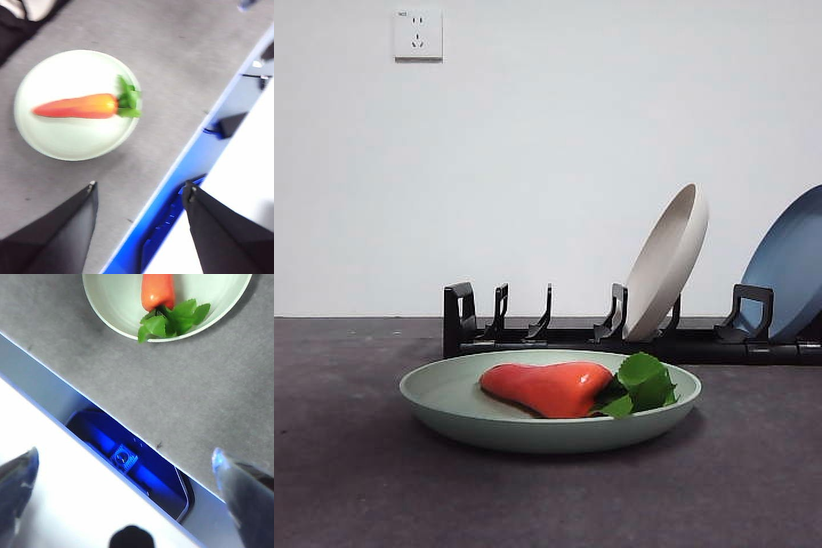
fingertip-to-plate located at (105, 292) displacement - 2.8 centimetres to the left; 8.1 centimetres up; 26.9 centimetres forward
